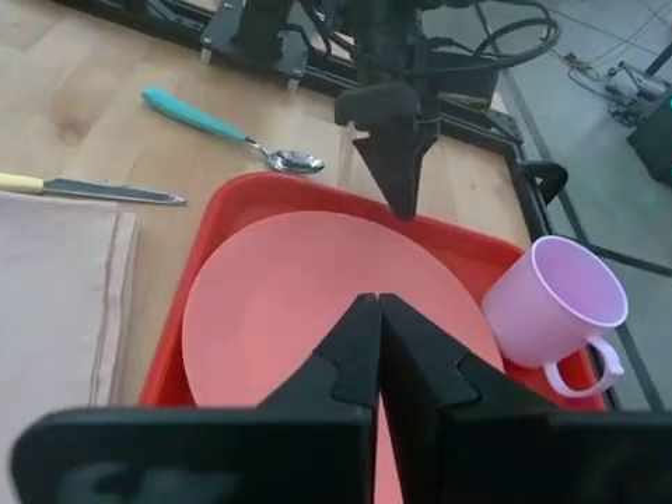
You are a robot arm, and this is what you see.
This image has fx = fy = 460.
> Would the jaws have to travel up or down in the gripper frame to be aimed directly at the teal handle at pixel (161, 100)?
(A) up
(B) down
A
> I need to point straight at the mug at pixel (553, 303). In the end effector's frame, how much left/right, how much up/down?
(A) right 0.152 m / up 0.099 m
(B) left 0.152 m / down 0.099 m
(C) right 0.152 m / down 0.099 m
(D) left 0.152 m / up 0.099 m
C
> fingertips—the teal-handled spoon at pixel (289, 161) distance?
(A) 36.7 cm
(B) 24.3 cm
A
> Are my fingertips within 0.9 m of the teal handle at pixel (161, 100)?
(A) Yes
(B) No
A
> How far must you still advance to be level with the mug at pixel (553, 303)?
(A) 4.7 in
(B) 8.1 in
B
